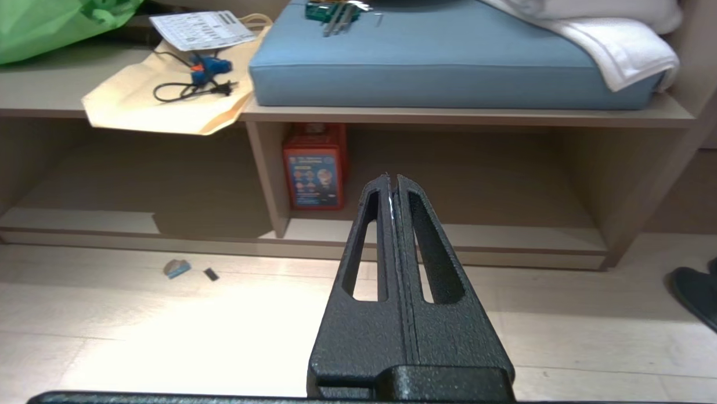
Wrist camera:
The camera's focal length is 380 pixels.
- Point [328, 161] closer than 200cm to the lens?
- Yes.
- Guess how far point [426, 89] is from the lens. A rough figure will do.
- Roughly 67cm from the viewpoint.
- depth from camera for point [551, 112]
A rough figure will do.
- The depth is 67cm.
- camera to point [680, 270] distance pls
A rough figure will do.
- Around 89cm.
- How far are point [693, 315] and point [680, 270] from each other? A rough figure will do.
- roughly 11cm
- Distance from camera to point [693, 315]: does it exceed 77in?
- No.
